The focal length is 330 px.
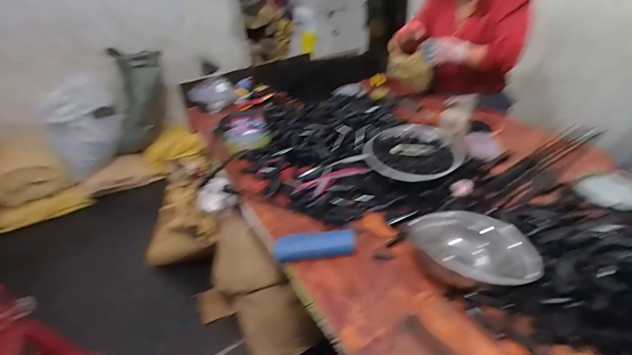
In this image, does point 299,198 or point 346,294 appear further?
point 299,198

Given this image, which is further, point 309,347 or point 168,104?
point 168,104

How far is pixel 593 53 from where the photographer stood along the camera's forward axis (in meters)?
1.600

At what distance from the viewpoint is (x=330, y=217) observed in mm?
779

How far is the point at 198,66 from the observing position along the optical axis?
8.009 feet

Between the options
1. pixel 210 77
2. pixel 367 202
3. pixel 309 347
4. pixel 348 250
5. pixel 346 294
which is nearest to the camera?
pixel 346 294

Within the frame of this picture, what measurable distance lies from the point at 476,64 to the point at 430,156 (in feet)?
2.020

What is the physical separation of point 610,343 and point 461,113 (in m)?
0.555

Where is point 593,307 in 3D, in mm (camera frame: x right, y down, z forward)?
(426, 199, 503)

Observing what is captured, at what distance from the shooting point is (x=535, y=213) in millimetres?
690

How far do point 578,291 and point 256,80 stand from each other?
4.218 feet

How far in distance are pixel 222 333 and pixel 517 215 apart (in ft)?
3.871

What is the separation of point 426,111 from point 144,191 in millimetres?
1953

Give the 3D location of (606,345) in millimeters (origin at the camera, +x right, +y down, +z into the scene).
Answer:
(431, 249, 486)

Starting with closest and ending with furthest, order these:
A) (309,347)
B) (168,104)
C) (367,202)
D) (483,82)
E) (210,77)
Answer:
1. (367,202)
2. (309,347)
3. (483,82)
4. (210,77)
5. (168,104)

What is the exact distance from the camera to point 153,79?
2.252 m

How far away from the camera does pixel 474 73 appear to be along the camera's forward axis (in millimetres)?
1257

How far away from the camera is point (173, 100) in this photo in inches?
95.26

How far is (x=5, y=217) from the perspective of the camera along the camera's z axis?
6.306 ft

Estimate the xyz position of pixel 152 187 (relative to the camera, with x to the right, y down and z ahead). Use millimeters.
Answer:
(-1139, 67, 2286)

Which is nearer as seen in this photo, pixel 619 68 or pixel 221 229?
pixel 221 229

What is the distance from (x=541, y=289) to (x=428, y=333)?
0.689 ft

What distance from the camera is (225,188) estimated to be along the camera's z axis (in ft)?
3.056
